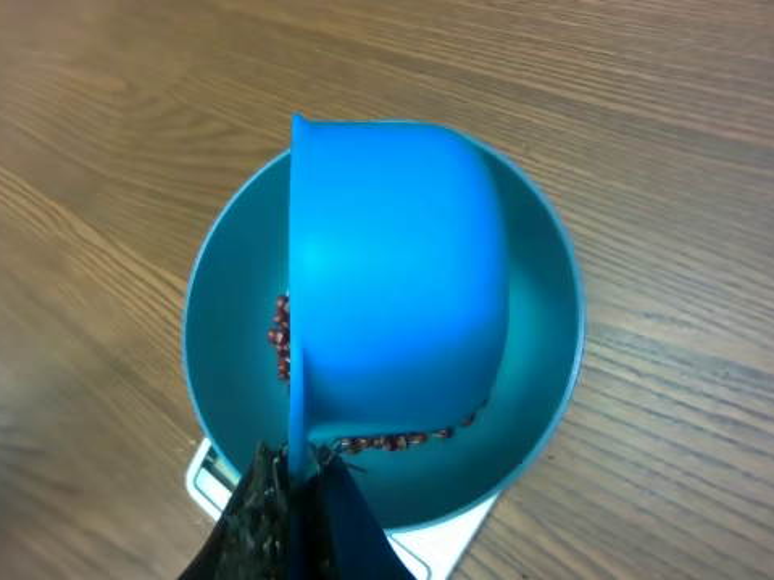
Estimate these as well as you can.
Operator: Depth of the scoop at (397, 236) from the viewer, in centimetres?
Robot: around 10.5 cm
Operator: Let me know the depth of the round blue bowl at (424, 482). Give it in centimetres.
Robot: around 22.8 cm
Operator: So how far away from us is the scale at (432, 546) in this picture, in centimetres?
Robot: around 25.3 cm
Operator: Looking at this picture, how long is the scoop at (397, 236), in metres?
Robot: around 0.072 m
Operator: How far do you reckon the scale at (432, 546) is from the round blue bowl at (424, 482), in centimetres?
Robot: around 4.9 cm
